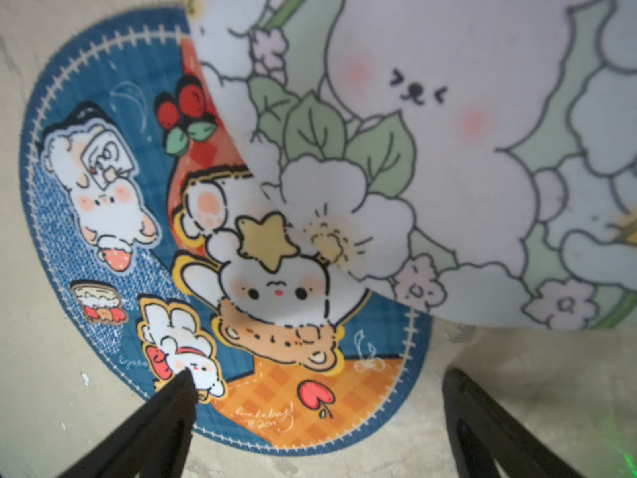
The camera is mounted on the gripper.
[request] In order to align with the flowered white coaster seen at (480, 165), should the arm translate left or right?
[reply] The answer is right.
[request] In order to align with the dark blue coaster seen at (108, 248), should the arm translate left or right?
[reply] The answer is left.
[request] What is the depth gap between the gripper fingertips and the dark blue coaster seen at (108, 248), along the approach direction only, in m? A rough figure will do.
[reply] 0.04 metres.
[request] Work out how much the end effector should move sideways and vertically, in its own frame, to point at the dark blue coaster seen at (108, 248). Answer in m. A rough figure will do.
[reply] You'd move 0.09 metres left and 0.03 metres up.
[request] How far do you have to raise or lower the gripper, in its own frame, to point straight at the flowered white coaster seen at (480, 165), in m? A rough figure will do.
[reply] Move 0.07 metres up.
